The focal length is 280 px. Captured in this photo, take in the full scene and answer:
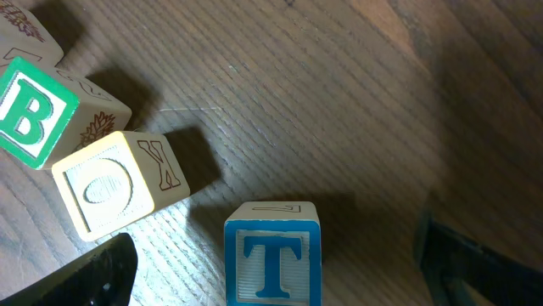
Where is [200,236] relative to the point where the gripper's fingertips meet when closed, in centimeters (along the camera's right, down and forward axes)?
(-2.9, 0.2, 2.3)

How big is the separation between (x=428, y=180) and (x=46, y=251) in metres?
0.170

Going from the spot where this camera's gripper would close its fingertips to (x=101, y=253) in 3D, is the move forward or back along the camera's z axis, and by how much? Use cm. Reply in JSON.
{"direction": "back", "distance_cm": 1.8}

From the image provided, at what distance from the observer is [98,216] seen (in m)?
0.091

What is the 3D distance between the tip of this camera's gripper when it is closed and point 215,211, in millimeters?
33

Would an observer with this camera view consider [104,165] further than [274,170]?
No

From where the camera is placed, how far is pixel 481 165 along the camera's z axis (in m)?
0.104

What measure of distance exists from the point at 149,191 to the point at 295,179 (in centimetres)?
5.5

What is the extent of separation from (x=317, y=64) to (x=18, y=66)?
108mm

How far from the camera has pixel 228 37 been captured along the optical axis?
116 mm

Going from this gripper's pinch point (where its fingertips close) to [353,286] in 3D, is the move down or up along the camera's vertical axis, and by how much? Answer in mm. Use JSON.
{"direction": "down", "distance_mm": 19}

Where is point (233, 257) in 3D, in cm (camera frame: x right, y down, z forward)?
(-1.1, 3.3, 8.5)

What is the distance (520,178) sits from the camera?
10.3 cm

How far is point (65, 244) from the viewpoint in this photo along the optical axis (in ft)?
0.412

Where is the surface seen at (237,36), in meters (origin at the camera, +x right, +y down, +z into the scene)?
(-0.013, -0.048, 0.116)

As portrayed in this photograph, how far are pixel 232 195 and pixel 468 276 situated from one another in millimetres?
82

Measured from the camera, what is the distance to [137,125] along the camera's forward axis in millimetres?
121

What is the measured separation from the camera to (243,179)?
11.5cm

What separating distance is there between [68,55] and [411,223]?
165 mm

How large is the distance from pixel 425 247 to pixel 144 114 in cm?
12.0

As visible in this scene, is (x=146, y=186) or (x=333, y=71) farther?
(x=333, y=71)

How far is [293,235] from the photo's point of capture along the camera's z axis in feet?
0.274

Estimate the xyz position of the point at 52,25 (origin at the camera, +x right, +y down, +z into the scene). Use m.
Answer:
(-0.100, -0.058, 0.126)

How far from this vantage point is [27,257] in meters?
0.128
